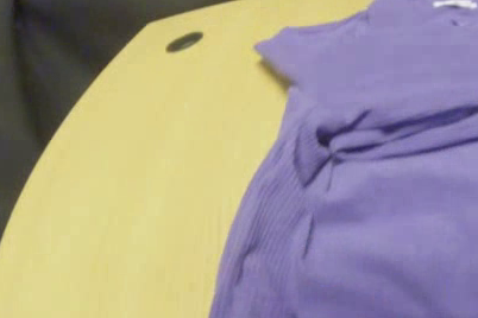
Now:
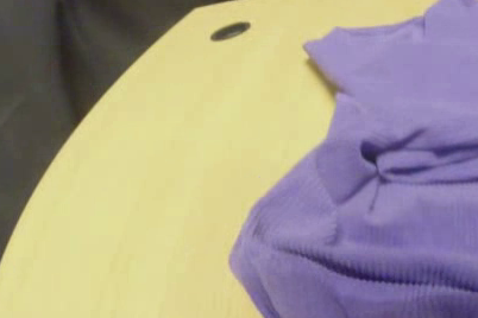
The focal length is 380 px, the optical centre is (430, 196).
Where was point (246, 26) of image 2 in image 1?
[199, 36]
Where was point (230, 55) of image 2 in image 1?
[185, 64]
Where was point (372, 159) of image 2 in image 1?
[326, 143]
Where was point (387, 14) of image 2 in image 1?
[332, 12]
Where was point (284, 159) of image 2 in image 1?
[245, 152]
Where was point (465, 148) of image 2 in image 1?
[410, 124]
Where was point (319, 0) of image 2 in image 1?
[266, 5]
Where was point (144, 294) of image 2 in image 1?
[125, 292]
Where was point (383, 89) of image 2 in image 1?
[331, 79]
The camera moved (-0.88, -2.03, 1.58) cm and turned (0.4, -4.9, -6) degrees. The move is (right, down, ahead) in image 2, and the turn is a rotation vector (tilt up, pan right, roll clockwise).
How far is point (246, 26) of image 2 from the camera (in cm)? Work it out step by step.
Match in image 1: (199, 36)
Lens distortion: too large to triangulate
Depth by eye ≈ 47.3 cm
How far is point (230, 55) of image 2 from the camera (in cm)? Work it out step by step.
Match in image 1: (185, 64)
Lens distortion: too large to triangulate
Depth by eye ≈ 41.7 cm
